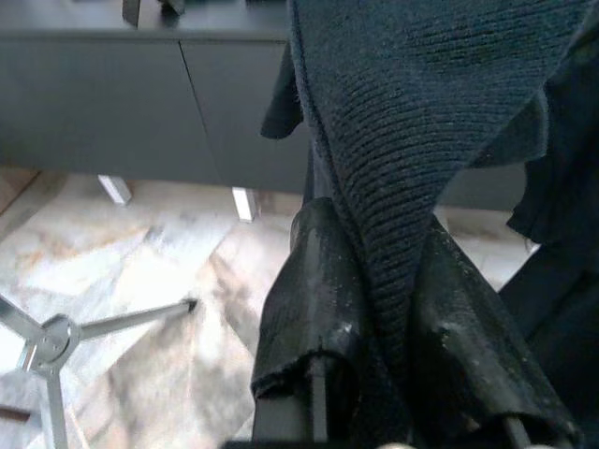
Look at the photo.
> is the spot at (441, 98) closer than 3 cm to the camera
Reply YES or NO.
NO.
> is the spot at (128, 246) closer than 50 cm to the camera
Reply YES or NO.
NO.
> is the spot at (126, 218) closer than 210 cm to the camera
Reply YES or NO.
YES.
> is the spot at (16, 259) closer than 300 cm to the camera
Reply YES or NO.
YES.
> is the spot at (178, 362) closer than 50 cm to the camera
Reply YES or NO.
NO.
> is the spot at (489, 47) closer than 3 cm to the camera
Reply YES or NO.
NO.
